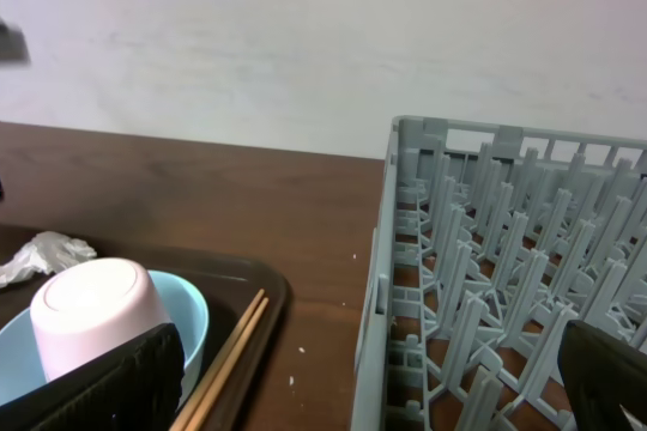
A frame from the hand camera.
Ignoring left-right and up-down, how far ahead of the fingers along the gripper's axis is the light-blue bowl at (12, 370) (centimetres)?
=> about 8.9 centimetres
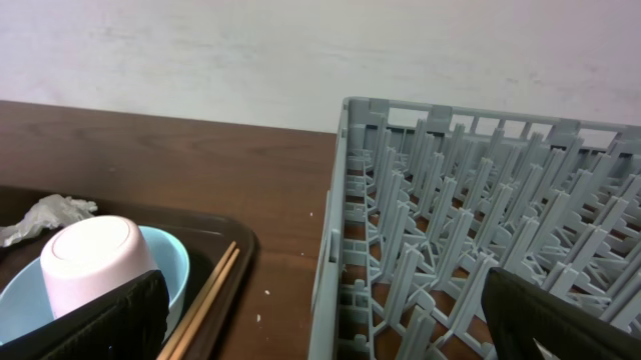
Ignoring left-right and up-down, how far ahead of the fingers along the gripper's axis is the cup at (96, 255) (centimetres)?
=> about 9.3 centimetres
